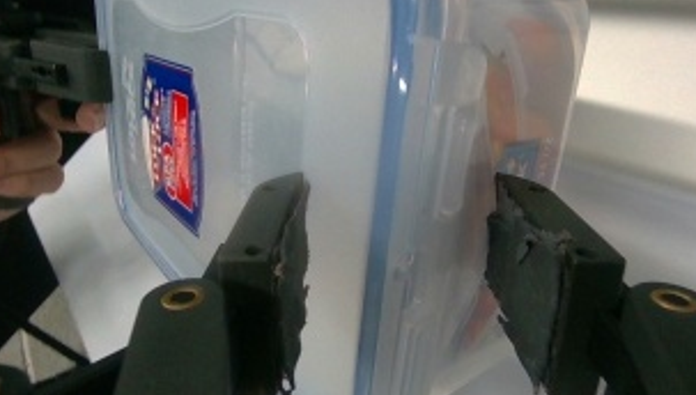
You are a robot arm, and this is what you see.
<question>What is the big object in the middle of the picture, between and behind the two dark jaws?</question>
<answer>A clear plastic storage container</answer>
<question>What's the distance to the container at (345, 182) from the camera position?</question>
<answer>The container at (345, 182) sits about 97 mm away.</answer>
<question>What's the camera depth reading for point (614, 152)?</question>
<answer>Maybe 205 mm.</answer>
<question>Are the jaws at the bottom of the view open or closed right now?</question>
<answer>Open</answer>
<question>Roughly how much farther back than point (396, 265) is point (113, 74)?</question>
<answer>Looks like 133 mm.</answer>
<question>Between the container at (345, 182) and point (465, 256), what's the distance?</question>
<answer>Somewhere around 35 mm.</answer>
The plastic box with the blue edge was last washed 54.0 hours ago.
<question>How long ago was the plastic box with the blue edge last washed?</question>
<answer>54.0 hours ago</answer>
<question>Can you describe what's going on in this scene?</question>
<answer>Two dark, worn gripper jaws reach in from the bottom toward a see-through plastic item with a blue edge and a red and blue label. Something orange shows through its right side. At the left edge, part of a hand is visible next to another piece of black equipment.</answer>
